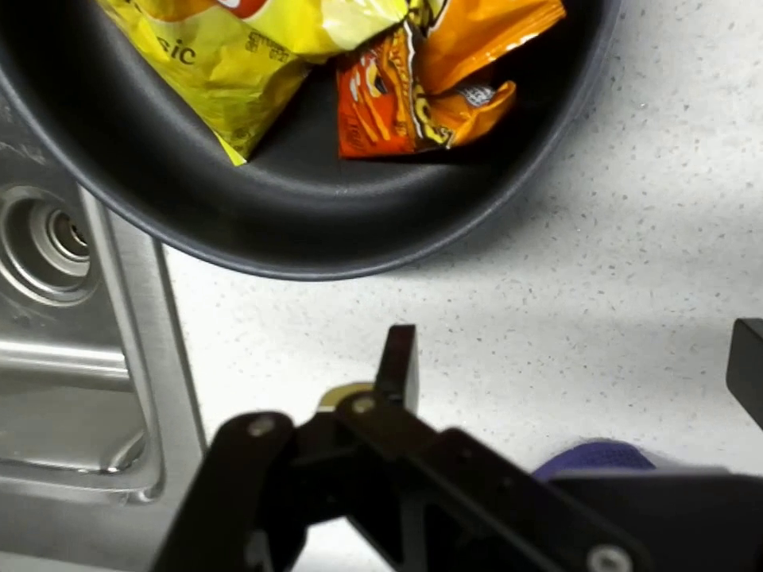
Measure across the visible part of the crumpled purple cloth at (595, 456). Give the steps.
Actual size ~ 5.9 cm
Endpoints: (544, 462), (643, 452)
Apparent size = sqrt((643 - 544)**2 + (462 - 452)**2) = 100 px
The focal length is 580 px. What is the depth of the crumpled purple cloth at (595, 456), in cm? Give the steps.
Depth = focal length * actual size / apparent size = 580 * 5.9 / 100 = 34.2 cm
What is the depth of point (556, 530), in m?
0.075
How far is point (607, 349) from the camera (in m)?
0.325
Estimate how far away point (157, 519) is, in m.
0.437
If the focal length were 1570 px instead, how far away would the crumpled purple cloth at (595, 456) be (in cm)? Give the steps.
Depth = focal length * actual size / apparent size = 1570 * 5.9 / 100 = 92.6 cm
